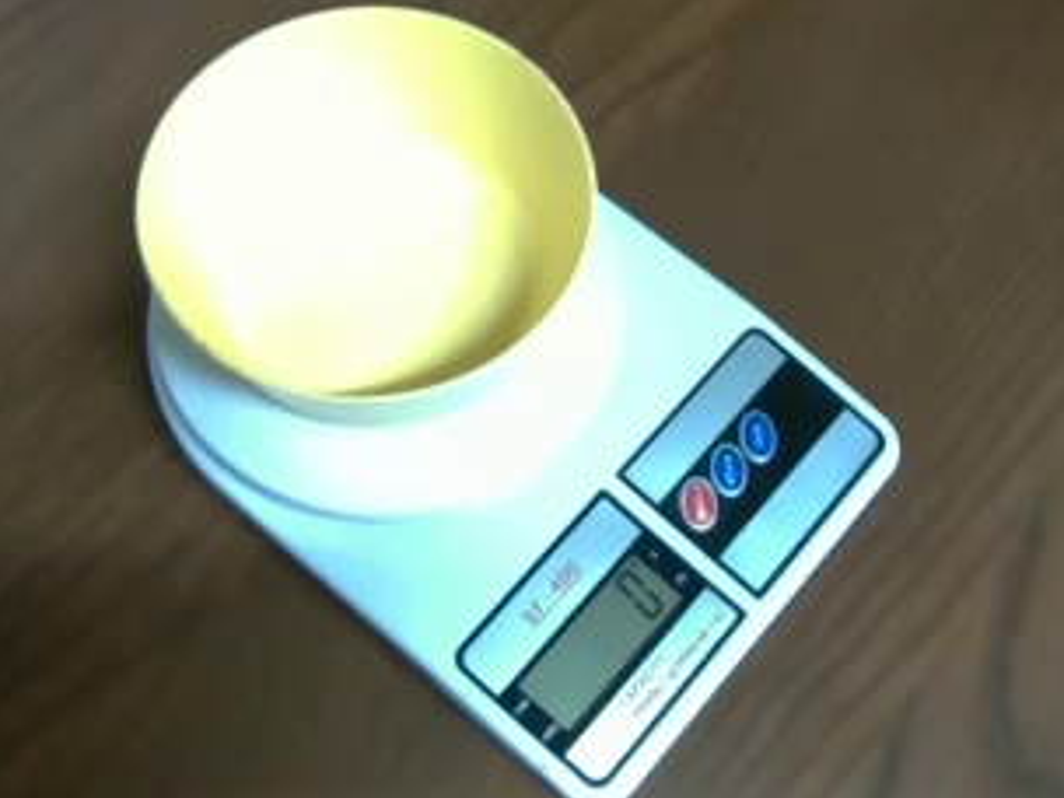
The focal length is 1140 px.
Before I pick it up, is the pale-yellow bowl seen at (365, 183) wider than 28cm? Yes or no?
=> No.
How far away from the viewer does the white scale seen at (575, 533) sit? Report lengths in centimeters. Tell me briefly.
=> The estimated depth of the white scale seen at (575, 533) from the camera is 32.9cm.
